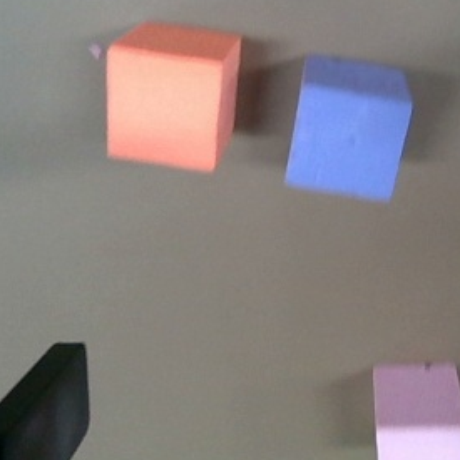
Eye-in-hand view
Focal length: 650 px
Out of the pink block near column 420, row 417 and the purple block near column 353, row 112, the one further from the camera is the pink block.
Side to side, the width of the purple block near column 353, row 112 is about 5.8 centimetres.
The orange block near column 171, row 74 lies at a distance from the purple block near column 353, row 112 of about 9.8 centimetres.
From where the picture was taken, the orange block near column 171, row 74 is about 33.9 centimetres away.
